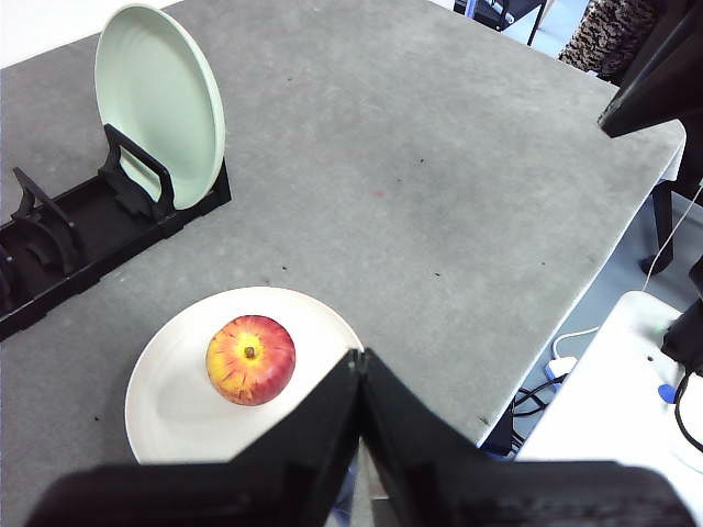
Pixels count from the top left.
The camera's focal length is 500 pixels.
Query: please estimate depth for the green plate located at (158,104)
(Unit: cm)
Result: 53.0 cm
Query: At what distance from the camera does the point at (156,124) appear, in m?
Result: 0.541 m
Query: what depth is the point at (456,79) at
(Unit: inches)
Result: 30.4 in
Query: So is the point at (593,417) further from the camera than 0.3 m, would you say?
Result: Yes
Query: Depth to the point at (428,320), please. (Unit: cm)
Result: 50.4 cm
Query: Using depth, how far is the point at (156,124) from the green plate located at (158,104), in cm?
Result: 2.2 cm
